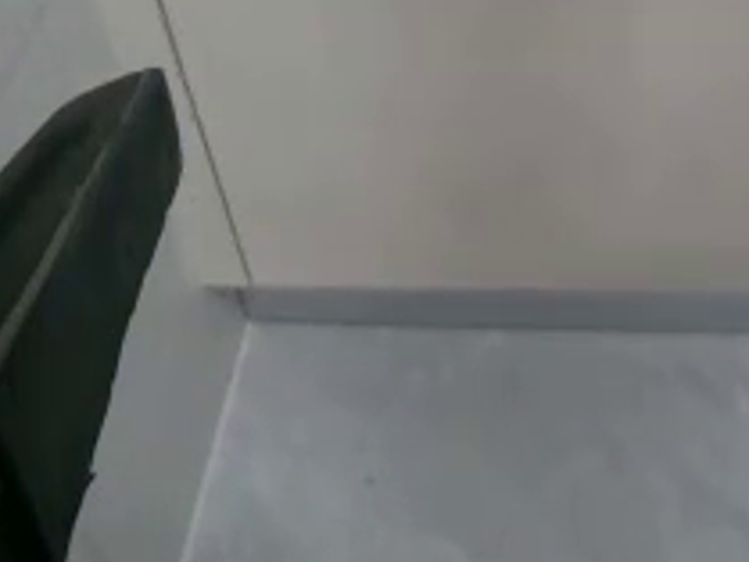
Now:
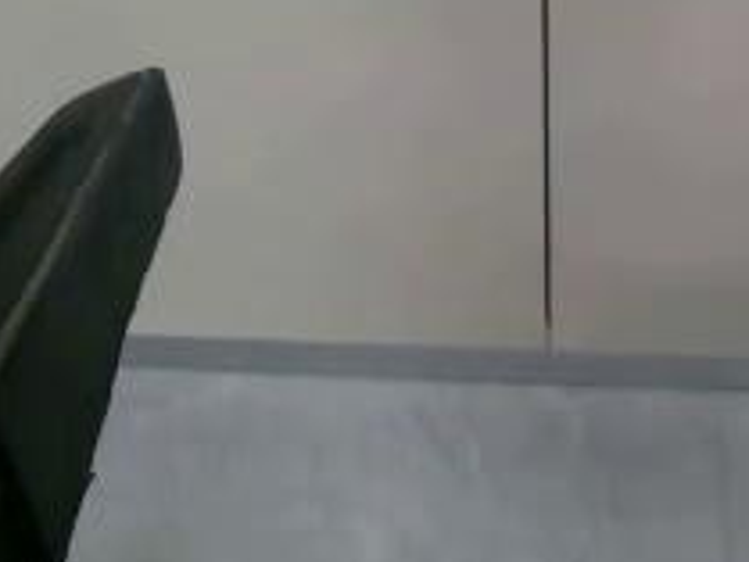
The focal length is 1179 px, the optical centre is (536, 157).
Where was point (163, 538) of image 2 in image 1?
[455, 489]
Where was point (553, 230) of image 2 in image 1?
out of view
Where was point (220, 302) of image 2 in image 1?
[526, 252]
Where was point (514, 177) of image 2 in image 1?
out of view
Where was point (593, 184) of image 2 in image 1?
out of view
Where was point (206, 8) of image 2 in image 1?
out of view
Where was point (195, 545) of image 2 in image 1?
[488, 494]
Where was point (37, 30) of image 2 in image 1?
out of view
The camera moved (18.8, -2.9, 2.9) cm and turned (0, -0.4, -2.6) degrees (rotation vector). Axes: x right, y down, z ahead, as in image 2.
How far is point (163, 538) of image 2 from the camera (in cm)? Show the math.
Match in image 1: (455, 489)
Lens distortion: small
With the camera's turn undone = (455, 489) rotated by (0, 0.4, 2.6) degrees = (448, 485)
Shift in x = 448 − 163 = 285 px
Pixels from centre = 448 − 536 = -88 px
Depth = (focal length × move right − pixels from centre × move ahead) ÷ shift = (1179 × 18.8 − (-88) × 2.9) ÷ 285 = (22165.2 − (-255.2)) ÷ 285 = 22420.4 ÷ 285 = 78.7 cm
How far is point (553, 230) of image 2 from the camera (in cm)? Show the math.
Match in image 1: out of view, so can't triangulate
Estimated depth ≈ 63.9 cm
